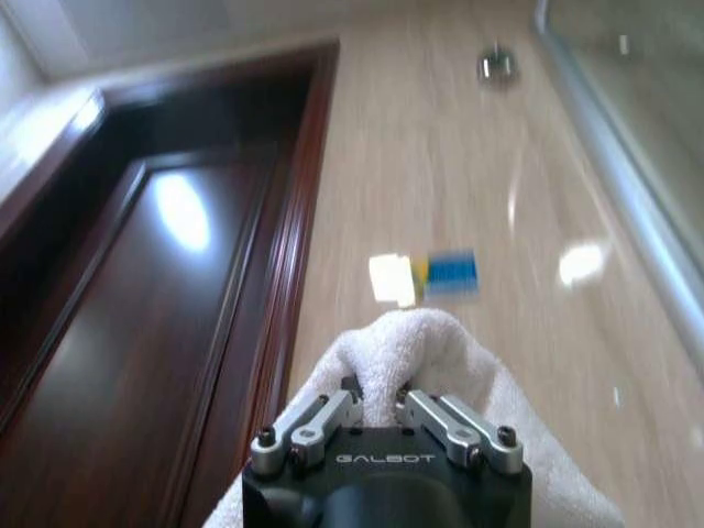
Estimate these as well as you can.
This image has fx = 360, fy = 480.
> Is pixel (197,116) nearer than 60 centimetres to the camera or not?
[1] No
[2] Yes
1
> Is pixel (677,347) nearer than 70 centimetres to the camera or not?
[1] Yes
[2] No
1
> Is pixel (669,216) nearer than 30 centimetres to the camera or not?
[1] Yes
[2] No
2
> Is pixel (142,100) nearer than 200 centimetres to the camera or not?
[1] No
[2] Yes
2
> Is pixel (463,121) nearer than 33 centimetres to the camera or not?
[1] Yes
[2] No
2
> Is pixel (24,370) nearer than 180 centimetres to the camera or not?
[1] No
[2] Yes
2
